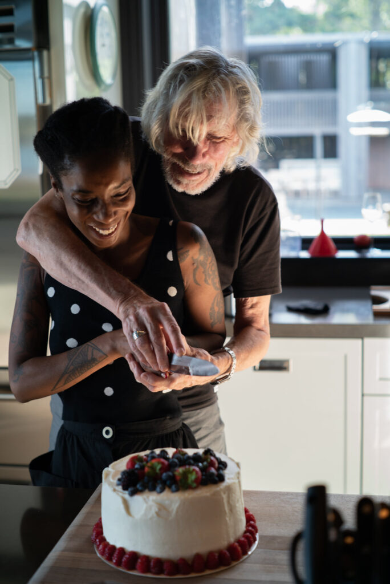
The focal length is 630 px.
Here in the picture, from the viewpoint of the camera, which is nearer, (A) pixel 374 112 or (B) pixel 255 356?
(B) pixel 255 356

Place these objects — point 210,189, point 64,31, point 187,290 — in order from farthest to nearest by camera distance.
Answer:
point 64,31 > point 210,189 > point 187,290

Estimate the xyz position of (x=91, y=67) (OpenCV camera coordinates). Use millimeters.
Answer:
(-398, -866, 2432)

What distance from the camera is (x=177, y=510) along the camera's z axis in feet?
3.24

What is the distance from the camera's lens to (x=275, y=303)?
2.66m

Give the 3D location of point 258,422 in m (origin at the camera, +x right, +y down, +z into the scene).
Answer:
(0.24, 0.50, 2.43)

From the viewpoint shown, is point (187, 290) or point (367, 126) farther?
point (367, 126)

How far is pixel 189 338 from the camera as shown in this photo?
4.26ft

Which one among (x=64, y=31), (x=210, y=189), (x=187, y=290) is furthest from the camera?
(x=64, y=31)

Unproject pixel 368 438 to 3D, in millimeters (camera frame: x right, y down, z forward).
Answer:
(640, 541, 2328)

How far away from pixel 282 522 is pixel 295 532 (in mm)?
42

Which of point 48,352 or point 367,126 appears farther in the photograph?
point 367,126

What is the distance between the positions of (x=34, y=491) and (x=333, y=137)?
2.53 m

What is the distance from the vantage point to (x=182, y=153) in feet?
4.64

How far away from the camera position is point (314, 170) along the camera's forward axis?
327 centimetres

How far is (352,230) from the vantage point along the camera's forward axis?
3.27 metres

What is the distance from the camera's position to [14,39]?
84.2 inches

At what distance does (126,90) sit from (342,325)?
1.47 m

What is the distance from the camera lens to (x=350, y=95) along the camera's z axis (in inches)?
125

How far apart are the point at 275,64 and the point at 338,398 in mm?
1780

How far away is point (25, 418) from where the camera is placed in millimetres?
2334

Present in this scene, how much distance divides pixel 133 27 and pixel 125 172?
194 centimetres

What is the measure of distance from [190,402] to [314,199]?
2089 mm
